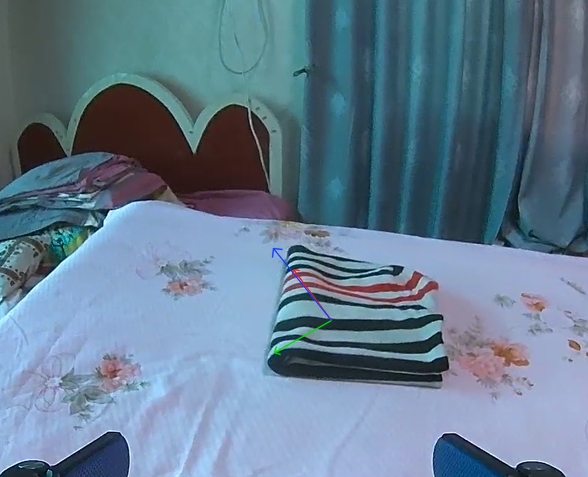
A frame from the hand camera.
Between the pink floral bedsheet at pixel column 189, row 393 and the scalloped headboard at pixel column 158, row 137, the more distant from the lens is the scalloped headboard.
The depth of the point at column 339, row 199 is 6 feet.
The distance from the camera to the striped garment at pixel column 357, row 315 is 2 feet.
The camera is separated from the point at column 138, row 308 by 2 feet.
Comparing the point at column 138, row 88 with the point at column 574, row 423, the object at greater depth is the point at column 138, row 88.
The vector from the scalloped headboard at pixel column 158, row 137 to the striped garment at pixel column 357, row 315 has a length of 5 feet.
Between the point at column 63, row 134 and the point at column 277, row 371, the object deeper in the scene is the point at column 63, row 134.
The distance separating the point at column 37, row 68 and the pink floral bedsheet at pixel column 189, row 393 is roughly 7 feet.
